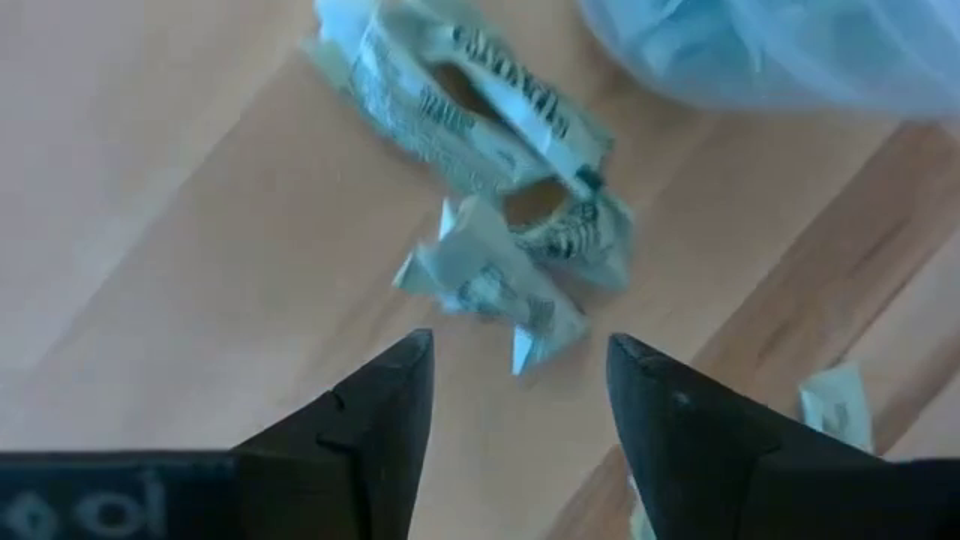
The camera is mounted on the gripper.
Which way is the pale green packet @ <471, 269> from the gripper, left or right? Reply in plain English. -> Left, I think.
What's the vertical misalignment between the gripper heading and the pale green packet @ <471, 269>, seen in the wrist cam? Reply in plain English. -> Estimate: 23 millimetres up.
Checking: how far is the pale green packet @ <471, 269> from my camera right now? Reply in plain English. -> Close to 98 millimetres.
